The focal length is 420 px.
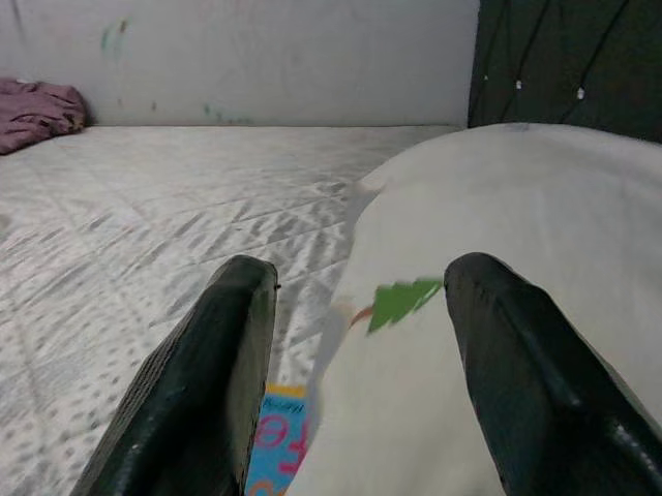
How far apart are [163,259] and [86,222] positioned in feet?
0.71

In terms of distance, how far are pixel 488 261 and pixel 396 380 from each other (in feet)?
0.34

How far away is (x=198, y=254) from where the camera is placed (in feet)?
1.85

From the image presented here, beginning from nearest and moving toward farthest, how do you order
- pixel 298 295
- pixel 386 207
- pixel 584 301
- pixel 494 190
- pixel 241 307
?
1. pixel 241 307
2. pixel 584 301
3. pixel 494 190
4. pixel 386 207
5. pixel 298 295

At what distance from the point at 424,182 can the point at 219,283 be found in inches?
11.38

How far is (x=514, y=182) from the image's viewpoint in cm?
27.9

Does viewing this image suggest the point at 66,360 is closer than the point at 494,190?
No

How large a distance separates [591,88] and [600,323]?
54.0 centimetres

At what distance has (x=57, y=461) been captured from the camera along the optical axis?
0.948ft

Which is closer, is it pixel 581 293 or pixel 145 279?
pixel 581 293

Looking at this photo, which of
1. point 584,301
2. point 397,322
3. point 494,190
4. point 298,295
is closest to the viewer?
point 584,301

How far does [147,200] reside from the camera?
75.2 centimetres

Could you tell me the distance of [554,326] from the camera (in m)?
0.07

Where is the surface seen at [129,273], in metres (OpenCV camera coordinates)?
(-0.248, 0.037, 0.518)

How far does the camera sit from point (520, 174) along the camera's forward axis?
289 millimetres

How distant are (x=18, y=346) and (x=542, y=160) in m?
0.48

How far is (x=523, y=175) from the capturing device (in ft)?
0.94

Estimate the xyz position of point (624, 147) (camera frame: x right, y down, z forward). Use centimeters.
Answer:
(21.3, -7.0, 30.6)

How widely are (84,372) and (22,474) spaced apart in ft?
0.31

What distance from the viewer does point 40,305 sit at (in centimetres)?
46.0

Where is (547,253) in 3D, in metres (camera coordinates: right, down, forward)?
(0.104, 0.005, 0.203)

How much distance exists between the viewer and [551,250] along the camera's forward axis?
0.20m
